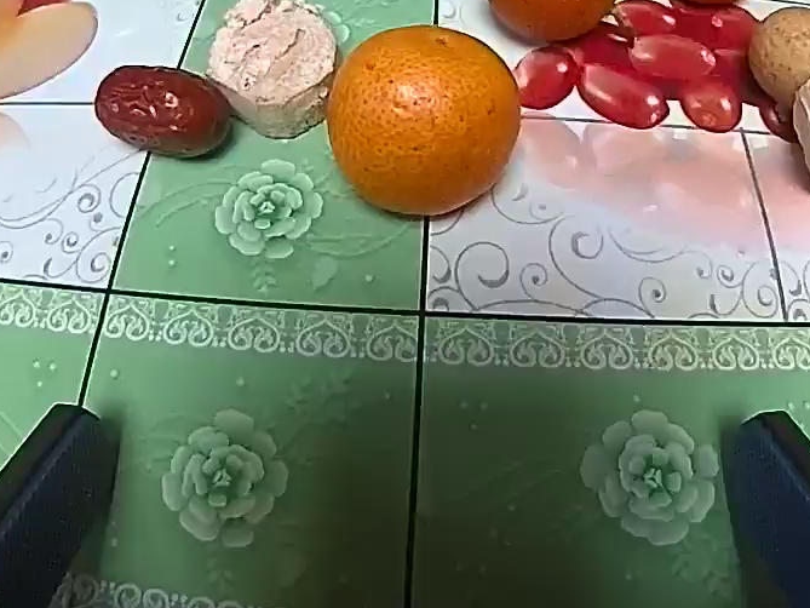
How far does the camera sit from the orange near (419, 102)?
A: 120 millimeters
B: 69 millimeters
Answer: A
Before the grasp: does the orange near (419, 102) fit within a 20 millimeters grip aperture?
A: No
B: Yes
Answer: A
